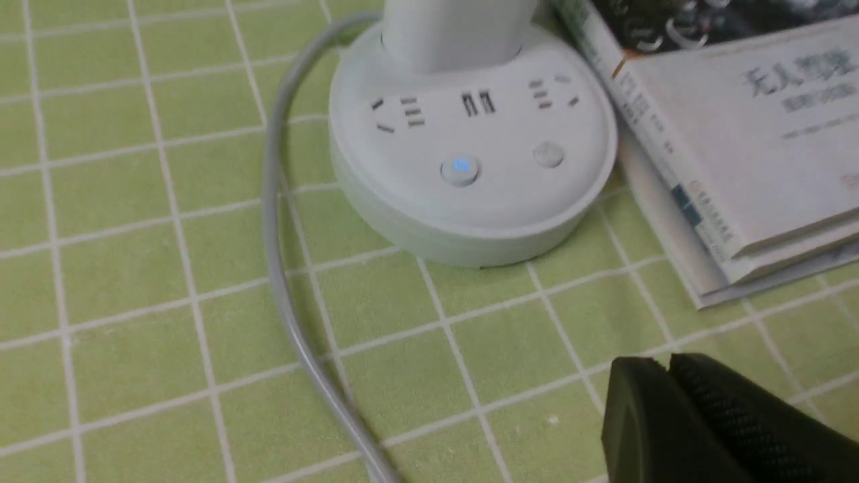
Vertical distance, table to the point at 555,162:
1.2 inches
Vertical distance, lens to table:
9.3 inches
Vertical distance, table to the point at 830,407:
0.0 inches
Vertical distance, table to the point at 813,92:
1.4 inches
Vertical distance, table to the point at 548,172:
1.2 inches
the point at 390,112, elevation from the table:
1.2 inches
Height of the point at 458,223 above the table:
1.0 inches
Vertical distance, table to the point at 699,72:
1.4 inches
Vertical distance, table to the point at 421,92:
1.2 inches
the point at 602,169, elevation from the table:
1.0 inches
